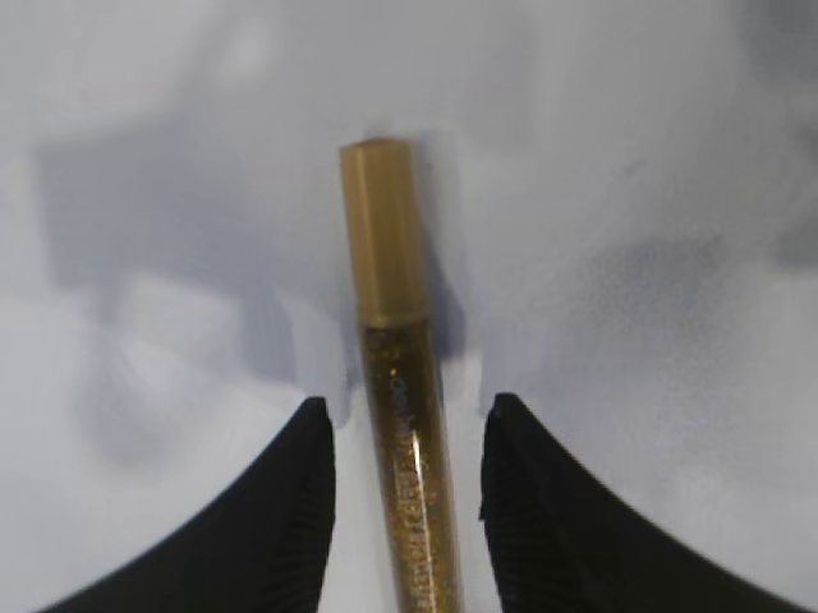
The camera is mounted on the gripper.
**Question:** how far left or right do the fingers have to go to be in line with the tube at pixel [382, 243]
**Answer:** left 0.4 cm

